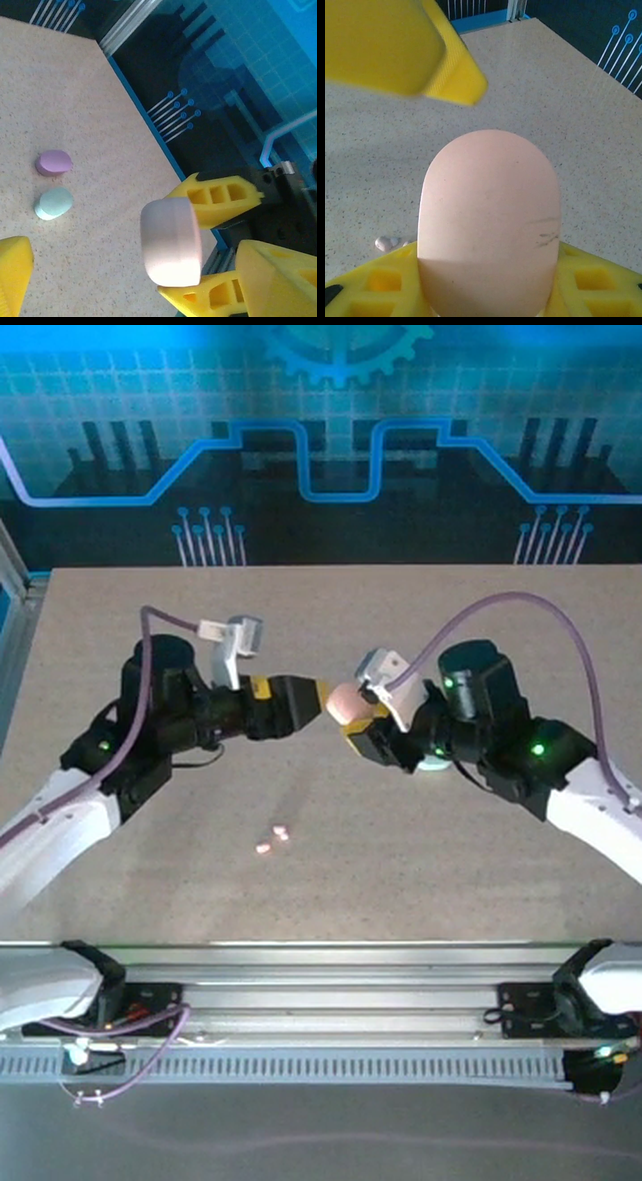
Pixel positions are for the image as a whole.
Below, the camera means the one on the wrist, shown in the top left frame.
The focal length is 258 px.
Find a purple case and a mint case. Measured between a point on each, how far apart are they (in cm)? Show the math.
Purple case: at (54, 162), depth ≈ 42.1 cm
Mint case: at (54, 203), depth ≈ 38.4 cm
Difference in the image plane ≈ 6.3 cm
Depth difference = 42.1 − 38.4 = 3.7 cm
Distance = √(difference in the image plane² + depth difference²) = √(6.3² + 3.7²) = 7.3 cm
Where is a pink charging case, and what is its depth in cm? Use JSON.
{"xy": [171, 241], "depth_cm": 10.8}
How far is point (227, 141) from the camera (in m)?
0.69
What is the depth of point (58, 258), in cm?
37.1
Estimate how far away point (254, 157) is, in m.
0.66
